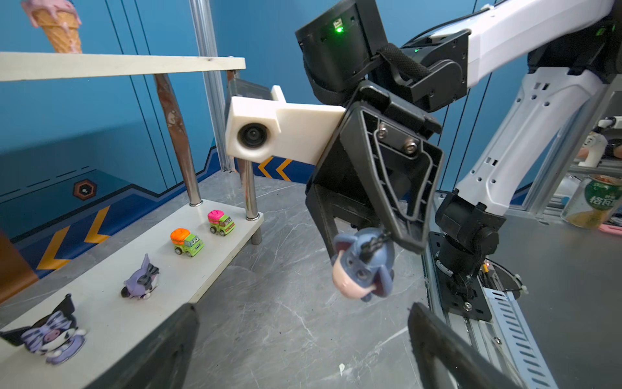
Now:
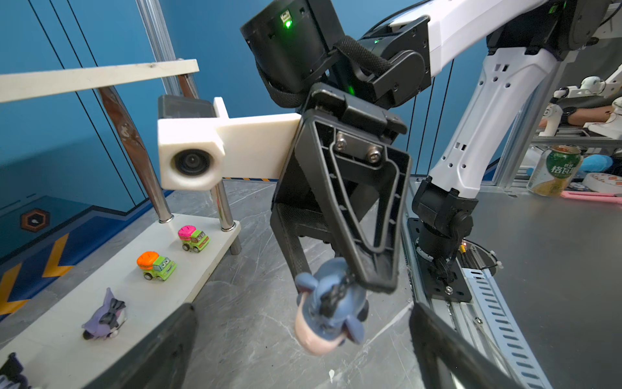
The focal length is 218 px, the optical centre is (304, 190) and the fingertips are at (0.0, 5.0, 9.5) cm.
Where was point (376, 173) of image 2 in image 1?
[411, 163]
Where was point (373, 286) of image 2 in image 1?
[406, 243]
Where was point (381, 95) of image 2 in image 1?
[417, 99]
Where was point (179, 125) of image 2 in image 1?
[248, 102]
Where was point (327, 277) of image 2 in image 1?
[365, 234]
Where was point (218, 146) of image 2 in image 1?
[277, 124]
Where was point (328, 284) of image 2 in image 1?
[367, 237]
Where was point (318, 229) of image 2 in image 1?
[349, 212]
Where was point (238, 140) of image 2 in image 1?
[291, 123]
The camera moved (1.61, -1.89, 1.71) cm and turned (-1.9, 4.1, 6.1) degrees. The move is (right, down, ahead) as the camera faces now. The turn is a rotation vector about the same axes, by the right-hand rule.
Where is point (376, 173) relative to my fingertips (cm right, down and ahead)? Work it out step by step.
In image 1: (411, 163)
Lens distortion: small
Without the rotation = (411, 163) rotated by (1.9, -4.1, -6.1) degrees = (389, 146)
Disparity in y = 146 - 173 = -27 px
Pixels from centre = 146 - 190 = -44 px
Depth = (focal length * move down - pixels from centre * move ahead) / disparity = (218 * (-1.89) - (-44) * 1.71) / (-27) = (-412.02 - (-75.24)) / (-27) = -336.78 / (-27) = 12.5 cm
Right of the camera = (x - centre x) * depth / focal length = (376 - 304) * 12.5 / 218 = 4.1 cm
Down from the camera = (y - centre y) * depth / focal length = (173 - 190) * 12.5 / 218 = -1.0 cm
Offset = (right, down, depth) - fingertips = (4.1, -1.0, 12.5) - (0.0, 5.0, 9.5) = (4.1, -6.0, 3.0) cm
Would the fingertips close on that exact spot? no
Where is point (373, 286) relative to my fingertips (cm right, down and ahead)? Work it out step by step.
In image 1: (406, 243)
Lens distortion: small
Without the rotation = (406, 243) rotated by (1.9, -4.1, -6.1) degrees = (391, 224)
Disparity in y = 224 - 286 = -62 px
Pixels from centre = 224 - 190 = 34 px
Depth = (focal length * move down - pixels from centre * move ahead) / disparity = (218 * (-1.89) - 34 * 1.71) / (-62) = (-412.02 - 58.14) / (-62) = -470.16 / (-62) = 7.6 cm
Right of the camera: about 2.4 cm
Down from the camera: about 3.1 cm
Offset = (right, down, depth) - fingertips = (2.4, 3.1, 7.6) - (0.0, 5.0, 9.5) = (2.4, -1.9, -1.9) cm
Would the fingertips close on that exact spot? no
